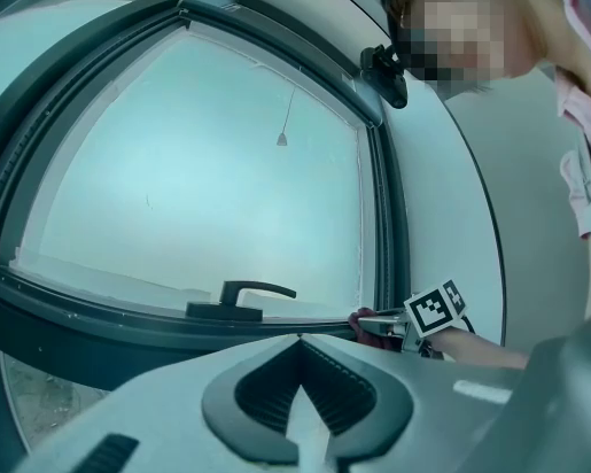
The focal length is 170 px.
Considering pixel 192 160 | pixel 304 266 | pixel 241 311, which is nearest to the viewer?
pixel 241 311

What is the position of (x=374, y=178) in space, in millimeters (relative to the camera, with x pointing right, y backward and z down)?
(270, -556, -202)

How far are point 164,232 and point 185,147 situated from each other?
6.59 inches

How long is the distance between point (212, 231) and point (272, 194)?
5.94 inches

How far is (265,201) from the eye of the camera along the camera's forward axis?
14.01 inches

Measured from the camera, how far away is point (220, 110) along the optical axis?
336mm

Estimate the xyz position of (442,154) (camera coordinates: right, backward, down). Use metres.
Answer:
(0.494, -0.462, -0.289)

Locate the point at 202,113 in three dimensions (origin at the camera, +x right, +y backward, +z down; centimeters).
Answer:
(-19.8, -31.0, -27.1)

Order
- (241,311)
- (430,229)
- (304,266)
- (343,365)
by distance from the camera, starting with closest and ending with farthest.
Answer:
(343,365), (241,311), (304,266), (430,229)

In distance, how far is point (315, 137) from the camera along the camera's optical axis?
1.638ft

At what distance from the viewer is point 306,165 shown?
45.0cm

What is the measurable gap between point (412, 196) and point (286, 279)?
495 millimetres

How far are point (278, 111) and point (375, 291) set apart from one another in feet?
1.87

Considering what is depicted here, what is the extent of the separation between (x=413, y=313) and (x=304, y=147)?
465mm

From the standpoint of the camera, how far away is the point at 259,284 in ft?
0.89

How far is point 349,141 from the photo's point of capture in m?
0.62

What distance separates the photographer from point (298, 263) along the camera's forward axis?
0.37 m

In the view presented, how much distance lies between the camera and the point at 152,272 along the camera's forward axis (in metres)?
0.21

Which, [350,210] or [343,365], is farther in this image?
[350,210]

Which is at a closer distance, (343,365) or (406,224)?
(343,365)

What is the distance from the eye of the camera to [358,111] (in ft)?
1.87

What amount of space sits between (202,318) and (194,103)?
42.9 centimetres

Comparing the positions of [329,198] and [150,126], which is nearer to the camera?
[150,126]
